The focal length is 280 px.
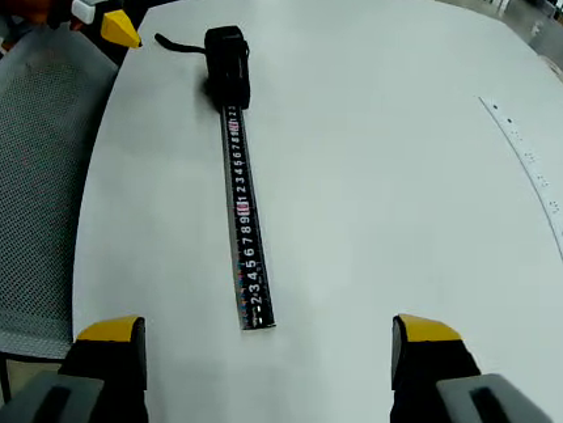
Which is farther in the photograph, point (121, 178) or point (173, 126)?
point (173, 126)

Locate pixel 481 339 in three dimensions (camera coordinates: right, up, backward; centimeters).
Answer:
(19.2, -12.7, -19.4)

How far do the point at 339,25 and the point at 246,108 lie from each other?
0.28 meters

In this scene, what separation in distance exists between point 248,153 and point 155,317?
0.17 meters

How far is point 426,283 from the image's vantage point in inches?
8.69

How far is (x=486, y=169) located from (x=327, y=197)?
0.721 feet

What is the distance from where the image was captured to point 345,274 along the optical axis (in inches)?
8.85

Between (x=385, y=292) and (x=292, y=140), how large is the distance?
6.92 inches

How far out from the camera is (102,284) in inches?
8.30

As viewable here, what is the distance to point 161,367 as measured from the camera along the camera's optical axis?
0.18 meters

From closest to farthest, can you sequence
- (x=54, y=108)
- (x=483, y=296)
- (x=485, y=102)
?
(x=483, y=296) < (x=54, y=108) < (x=485, y=102)

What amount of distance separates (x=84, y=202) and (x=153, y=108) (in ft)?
0.48

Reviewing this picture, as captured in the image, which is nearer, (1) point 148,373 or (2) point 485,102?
(1) point 148,373

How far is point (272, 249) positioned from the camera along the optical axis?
0.765 ft

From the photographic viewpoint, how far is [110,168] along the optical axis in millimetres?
265

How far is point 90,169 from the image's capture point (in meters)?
0.26

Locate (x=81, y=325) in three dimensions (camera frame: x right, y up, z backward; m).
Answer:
(-0.182, -0.110, -0.191)

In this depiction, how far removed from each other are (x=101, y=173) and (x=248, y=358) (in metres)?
0.24

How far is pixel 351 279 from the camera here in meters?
0.22

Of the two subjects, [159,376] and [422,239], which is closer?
[159,376]

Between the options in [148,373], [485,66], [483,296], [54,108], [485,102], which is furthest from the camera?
[485,66]

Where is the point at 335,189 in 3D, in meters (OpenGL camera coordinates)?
(0.052, 0.021, -0.260)

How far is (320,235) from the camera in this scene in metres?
0.24
